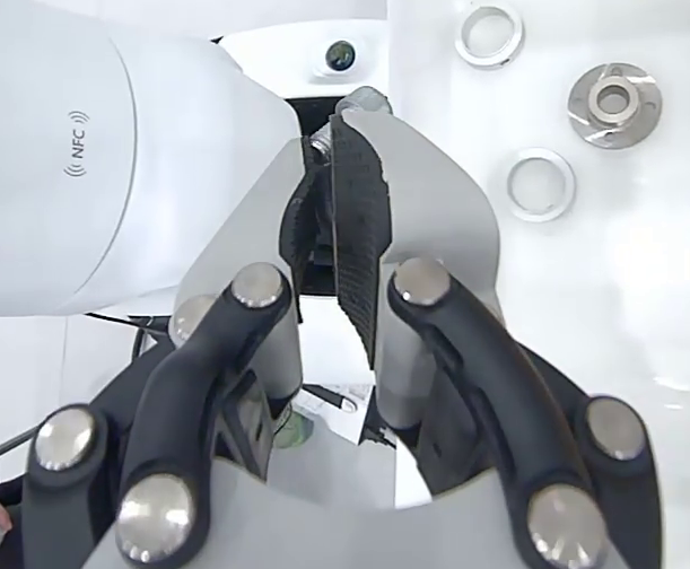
Estimate the distance that separates the spot at <26, 327> and the spot at <636, 311>.
1. 168.2 centimeters
2. 89.2 centimeters
1
Estimate the distance that separates the spot at <605, 417> and the spot at <93, 166>.
1. 48.1 centimeters
2. 31.7 centimeters
3. 20.9 centimeters
2
Estimate the distance that separates the spot at <42, 47> and the spot at <145, 131>.
1. 29.3 centimeters
2. 7.5 centimeters
3. 3.8 centimeters
4. 14.8 centimeters
2
What distance separates the spot at <93, 166> from the camera?
1. 31.8 centimeters
2. 4.2 centimeters
3. 16.2 centimeters
4. 8.2 centimeters
1
I'd like the distance from the camera to the spot at <42, 47>.
1. 83.7 centimeters
2. 17.9 centimeters
3. 30.0 centimeters
4. 50.1 centimeters
3
The spot at <529, 89> or the spot at <605, 417>: which one is nearer the camera?
1. the spot at <605, 417>
2. the spot at <529, 89>
1
Depth reading at the spot at <26, 327>?
1. 19.6 centimeters
2. 80.1 centimeters
3. 39.6 centimeters
4. 162.0 centimeters
4
